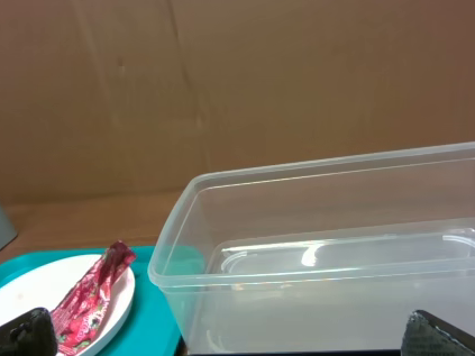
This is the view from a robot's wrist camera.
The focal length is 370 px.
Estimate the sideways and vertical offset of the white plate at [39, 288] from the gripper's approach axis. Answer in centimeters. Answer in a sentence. To center the white plate at [39, 288] on the tool axis, the gripper moves 22.8 centimeters to the left and 21.3 centimeters down.
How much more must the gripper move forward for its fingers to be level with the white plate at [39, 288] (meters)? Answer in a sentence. In the pointing direction, the distance still to close between the jaws and the white plate at [39, 288] is 0.278 meters.
